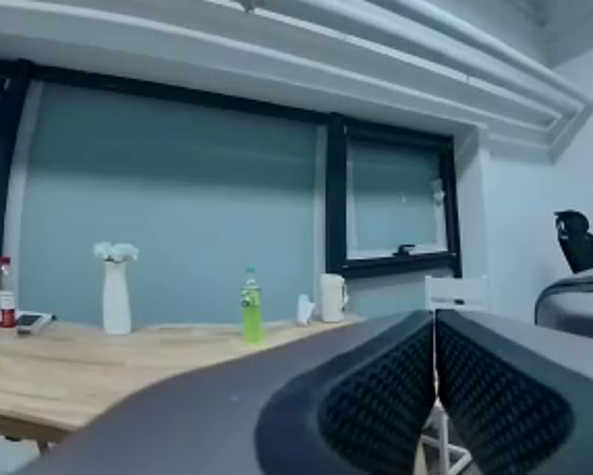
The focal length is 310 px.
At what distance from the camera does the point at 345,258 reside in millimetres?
1740

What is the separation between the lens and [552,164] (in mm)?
1940

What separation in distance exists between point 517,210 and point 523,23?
5.843ft

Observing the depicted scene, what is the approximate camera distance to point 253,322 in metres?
1.09

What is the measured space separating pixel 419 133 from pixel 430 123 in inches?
5.26

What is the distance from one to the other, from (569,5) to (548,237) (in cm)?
215.7

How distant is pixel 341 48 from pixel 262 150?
0.68m

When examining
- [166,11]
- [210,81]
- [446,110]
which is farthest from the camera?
[446,110]

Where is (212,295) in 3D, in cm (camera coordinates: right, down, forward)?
(-40.9, 28.3, 165.1)

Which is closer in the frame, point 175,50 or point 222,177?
point 175,50

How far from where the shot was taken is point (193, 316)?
1.62 meters

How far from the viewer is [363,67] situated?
1488mm

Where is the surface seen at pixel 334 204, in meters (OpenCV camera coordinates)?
(0.202, -0.177, 1.728)

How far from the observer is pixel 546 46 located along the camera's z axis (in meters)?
1.80

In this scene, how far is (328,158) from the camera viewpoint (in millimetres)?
1720

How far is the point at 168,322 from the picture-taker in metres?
1.59

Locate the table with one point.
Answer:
[71,368]
